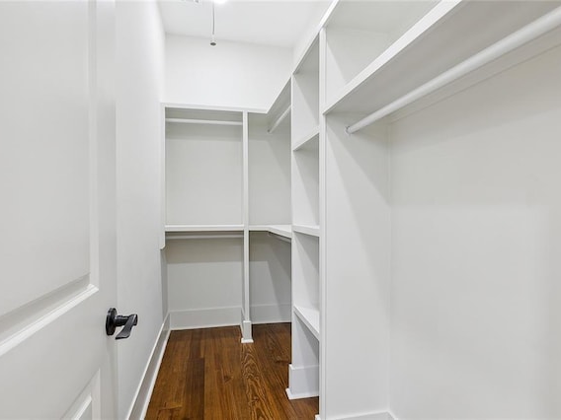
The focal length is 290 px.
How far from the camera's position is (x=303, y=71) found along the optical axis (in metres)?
1.78

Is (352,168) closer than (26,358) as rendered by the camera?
No

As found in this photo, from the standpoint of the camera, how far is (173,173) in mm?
2754

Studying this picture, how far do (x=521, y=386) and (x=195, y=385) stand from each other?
172cm

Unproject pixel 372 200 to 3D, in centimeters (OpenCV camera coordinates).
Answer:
(44, -4, 139)

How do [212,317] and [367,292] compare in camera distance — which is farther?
[212,317]

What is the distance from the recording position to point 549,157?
0.74 metres

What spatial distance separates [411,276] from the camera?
1.26m

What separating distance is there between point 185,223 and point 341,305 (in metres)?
1.88

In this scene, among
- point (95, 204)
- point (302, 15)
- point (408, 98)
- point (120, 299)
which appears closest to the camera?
point (95, 204)

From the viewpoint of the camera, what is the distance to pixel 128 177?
1392 mm

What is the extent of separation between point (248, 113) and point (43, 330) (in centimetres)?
237

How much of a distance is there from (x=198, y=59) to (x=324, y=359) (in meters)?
2.72

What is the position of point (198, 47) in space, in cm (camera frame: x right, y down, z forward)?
(-78, -153, 275)

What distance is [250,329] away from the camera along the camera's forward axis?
8.31 feet

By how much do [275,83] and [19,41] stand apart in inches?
109

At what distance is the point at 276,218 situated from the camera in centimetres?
298

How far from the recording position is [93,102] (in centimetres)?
61

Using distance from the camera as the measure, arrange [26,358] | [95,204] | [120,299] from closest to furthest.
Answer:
[26,358]
[95,204]
[120,299]

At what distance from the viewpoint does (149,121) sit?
6.27 feet

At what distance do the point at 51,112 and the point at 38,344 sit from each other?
35 cm

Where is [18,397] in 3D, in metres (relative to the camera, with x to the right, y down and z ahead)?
(-0.33, 0.24, 0.37)

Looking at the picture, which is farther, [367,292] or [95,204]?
[367,292]
